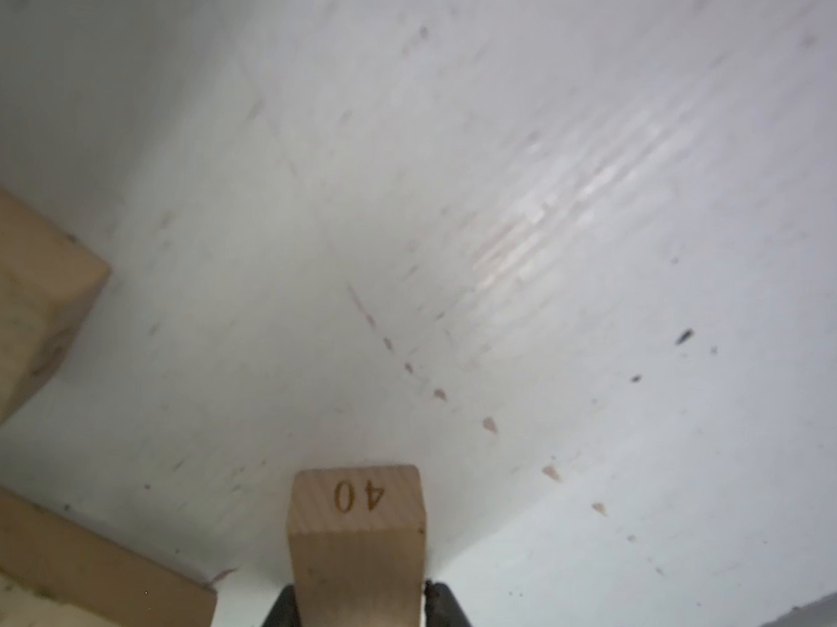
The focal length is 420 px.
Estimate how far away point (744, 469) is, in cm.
8.3
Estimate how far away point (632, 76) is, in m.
0.05
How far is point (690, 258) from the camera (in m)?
0.06
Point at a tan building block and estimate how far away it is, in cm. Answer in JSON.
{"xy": [355, 519], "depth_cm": 7.3}
